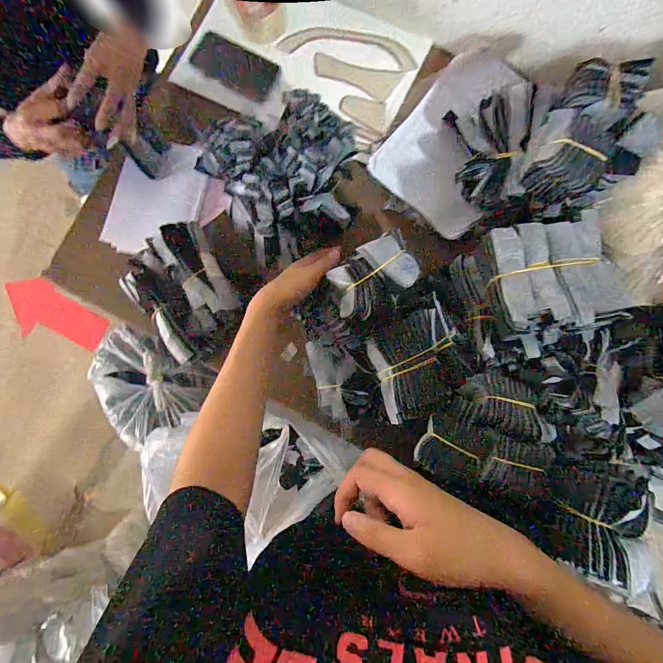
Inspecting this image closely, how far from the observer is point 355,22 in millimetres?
674

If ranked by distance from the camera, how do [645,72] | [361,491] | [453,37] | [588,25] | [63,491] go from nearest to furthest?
[361,491]
[645,72]
[588,25]
[453,37]
[63,491]

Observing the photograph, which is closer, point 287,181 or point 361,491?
point 361,491

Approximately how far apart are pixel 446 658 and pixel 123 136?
2.294 feet

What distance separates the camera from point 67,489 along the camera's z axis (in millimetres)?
1591

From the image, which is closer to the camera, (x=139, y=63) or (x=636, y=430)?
(x=636, y=430)

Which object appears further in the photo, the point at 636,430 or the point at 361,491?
the point at 636,430

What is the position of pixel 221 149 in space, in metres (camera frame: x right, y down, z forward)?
(-0.144, -0.238, 0.462)

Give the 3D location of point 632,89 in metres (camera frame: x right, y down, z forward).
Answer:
(0.348, -0.279, 0.408)

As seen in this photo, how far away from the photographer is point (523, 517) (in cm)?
42.8

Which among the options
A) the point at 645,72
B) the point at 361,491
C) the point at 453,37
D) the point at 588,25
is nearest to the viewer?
the point at 361,491

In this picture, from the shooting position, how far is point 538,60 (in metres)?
0.583

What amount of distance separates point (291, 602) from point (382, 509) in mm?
94

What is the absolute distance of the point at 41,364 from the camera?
1567mm

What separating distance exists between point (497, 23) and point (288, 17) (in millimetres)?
372

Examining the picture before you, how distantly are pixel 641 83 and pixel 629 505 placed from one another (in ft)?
1.593

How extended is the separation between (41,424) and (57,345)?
1.154 ft

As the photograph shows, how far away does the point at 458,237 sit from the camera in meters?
0.579

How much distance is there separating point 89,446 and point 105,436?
0.280 feet

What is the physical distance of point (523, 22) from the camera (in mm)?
563

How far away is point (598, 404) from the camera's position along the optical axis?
43.5 centimetres

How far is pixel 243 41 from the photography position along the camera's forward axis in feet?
2.217

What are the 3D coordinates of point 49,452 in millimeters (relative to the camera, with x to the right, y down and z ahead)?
(-1246, 535, 1562)
